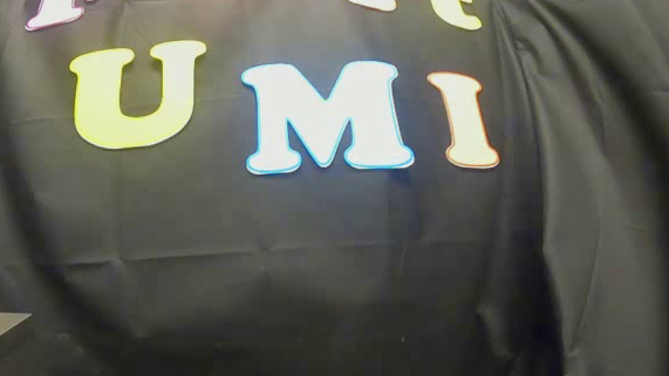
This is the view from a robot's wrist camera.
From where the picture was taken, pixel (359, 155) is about 31.9 in away.
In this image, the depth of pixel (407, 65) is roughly 35.5 in.
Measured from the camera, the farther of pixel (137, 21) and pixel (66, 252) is pixel (137, 21).
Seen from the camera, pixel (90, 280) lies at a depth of 26.0 in.
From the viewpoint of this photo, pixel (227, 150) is 31.2 in away.
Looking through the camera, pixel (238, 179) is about 30.7 in away.
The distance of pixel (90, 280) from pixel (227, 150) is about 17.0 in.
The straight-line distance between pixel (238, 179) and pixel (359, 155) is 10.1 in.
